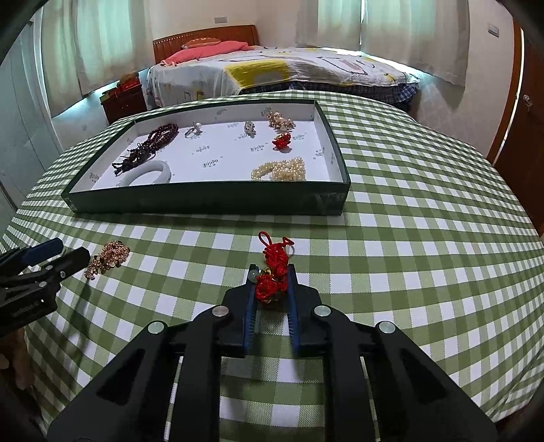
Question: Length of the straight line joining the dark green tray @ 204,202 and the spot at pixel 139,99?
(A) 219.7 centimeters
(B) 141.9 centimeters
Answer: A

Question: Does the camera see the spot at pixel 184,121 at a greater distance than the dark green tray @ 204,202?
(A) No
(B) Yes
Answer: B

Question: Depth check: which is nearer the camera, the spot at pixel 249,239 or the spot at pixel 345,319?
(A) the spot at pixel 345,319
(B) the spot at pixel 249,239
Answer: A

